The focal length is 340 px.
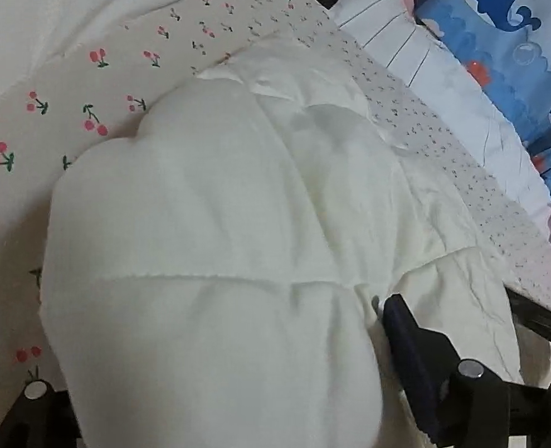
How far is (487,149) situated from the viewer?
0.639 m

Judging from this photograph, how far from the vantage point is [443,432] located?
0.207 ft

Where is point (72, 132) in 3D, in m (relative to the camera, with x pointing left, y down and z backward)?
(0.092, -0.040, -0.131)

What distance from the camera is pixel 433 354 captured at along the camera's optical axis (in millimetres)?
86

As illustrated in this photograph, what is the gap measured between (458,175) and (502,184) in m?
0.238

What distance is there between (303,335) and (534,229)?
0.801 m

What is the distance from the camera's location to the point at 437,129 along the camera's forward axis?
1.736 ft

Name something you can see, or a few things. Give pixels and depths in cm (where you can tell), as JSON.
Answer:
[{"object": "large white padded garment", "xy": [211, 247]}, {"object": "blue whale-print cushion", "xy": [512, 13], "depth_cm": 65.5}]

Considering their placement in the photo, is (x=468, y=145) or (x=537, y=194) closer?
(x=468, y=145)

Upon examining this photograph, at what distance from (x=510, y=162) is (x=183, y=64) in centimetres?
79.0

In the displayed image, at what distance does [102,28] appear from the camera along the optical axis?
153 millimetres

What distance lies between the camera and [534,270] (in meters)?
0.527

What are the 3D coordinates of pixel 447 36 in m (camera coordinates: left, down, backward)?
(-0.469, -0.526, -0.767)

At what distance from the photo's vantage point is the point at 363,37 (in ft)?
1.733

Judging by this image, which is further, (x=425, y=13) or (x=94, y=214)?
(x=425, y=13)

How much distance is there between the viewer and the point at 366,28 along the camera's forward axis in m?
0.543

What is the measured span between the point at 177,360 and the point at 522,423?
0.086 metres

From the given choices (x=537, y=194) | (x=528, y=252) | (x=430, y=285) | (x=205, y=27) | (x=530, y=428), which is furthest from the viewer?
(x=537, y=194)
